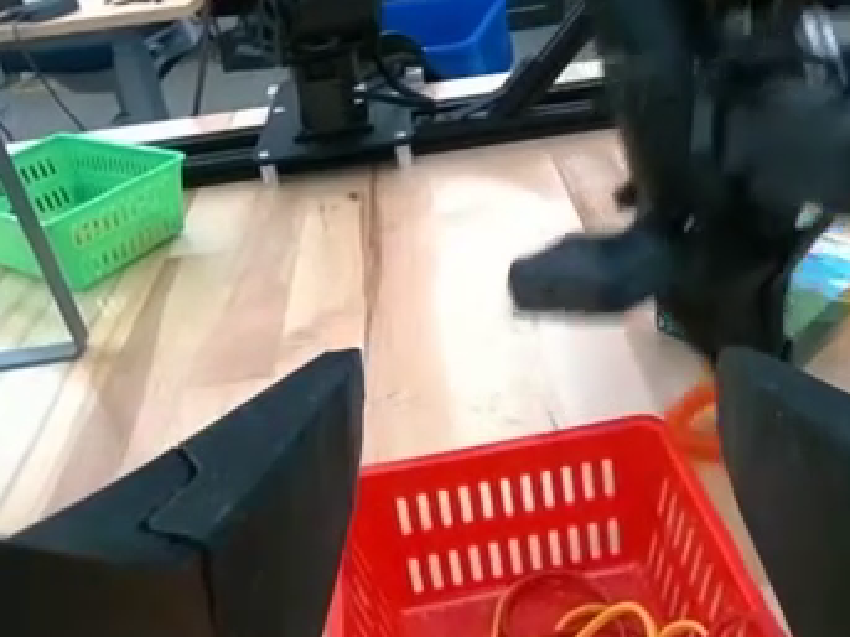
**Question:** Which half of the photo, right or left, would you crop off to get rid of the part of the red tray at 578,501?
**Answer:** right

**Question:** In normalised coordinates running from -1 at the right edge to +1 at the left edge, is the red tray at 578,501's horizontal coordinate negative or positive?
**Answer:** negative

